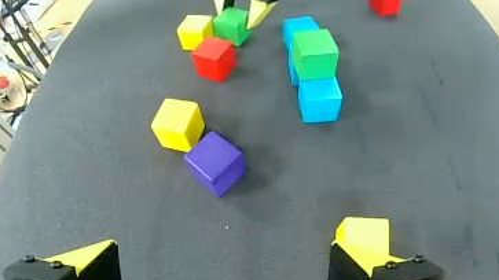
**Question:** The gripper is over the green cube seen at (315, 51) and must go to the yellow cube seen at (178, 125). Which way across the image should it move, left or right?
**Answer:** Left

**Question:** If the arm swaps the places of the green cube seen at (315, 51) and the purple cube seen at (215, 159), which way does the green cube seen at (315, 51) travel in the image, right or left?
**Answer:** Left

